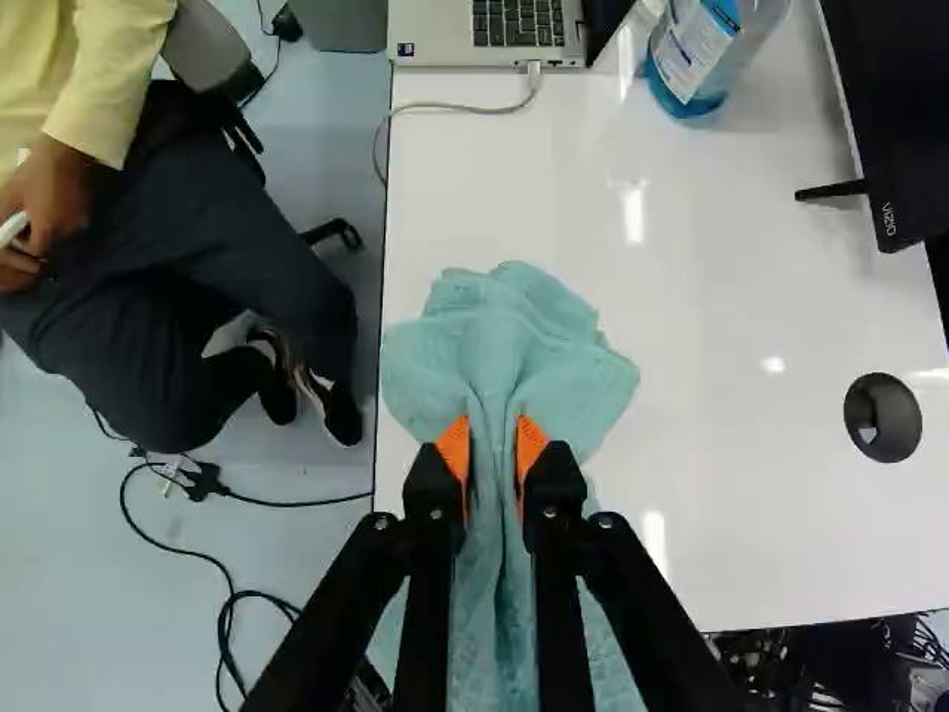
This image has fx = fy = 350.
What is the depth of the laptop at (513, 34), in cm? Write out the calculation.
Physical size ≈ 22.1 cm
Edge pixels: (389, 34), (584, 34)
Size in pixels = 584 - 389 = 195 px
Distance = focal length * physical size / size in pixels = 350 * 22.1 / 195 = 39.7 cm
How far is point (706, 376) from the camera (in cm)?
34.8
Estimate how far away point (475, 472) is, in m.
0.16
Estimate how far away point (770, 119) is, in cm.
40.0
